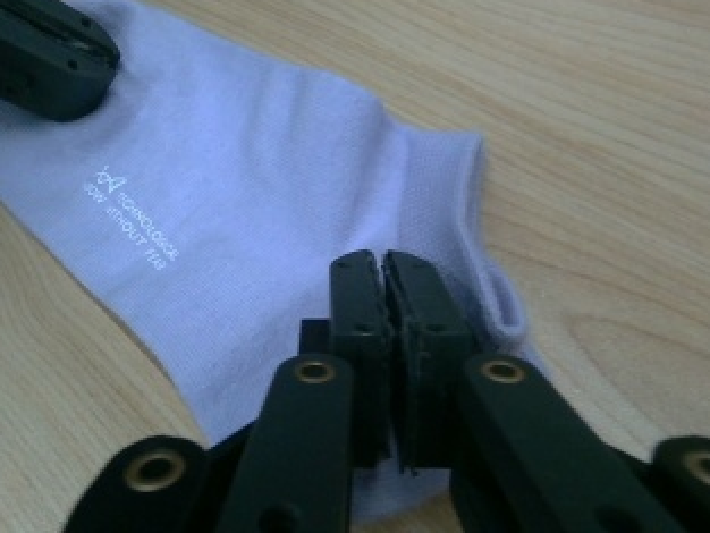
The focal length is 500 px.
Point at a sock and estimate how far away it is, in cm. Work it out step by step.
Position in the image: (241, 171)
Opposite edges: (46, 246), (476, 133)
Size in pixels = √((476 − 46)² + (246 − 133)²) = 445 px
True size ≈ 11.9 cm
Depth = focal length × true size / size in pixels = 500 × 11.9 / 445 = 13.4 cm
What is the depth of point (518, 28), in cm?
15.3
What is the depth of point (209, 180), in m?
0.126
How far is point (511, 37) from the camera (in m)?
0.152
